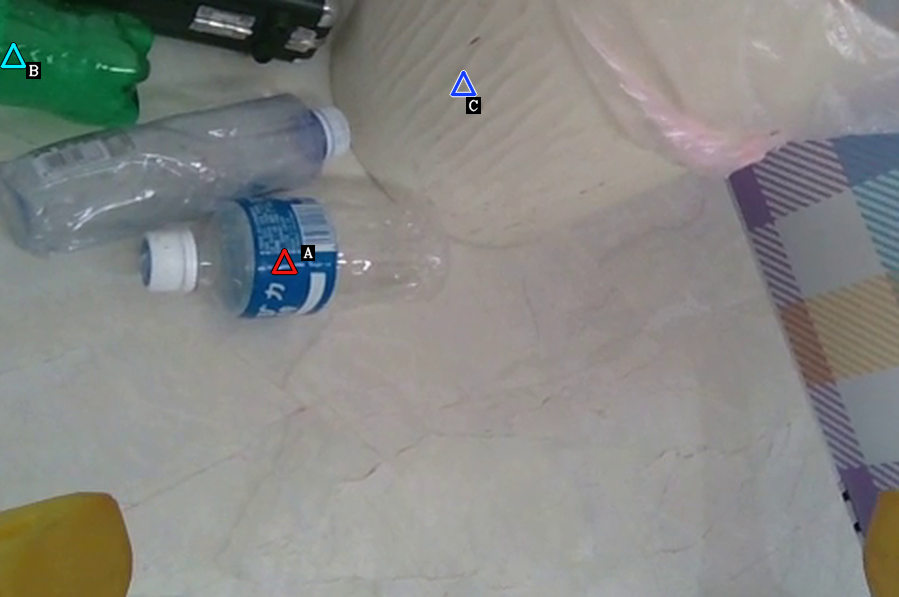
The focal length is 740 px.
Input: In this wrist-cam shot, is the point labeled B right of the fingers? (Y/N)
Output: N
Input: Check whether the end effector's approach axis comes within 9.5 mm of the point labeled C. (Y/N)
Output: N
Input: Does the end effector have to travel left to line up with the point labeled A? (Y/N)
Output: Y
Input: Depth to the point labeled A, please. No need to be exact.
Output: about 368 mm
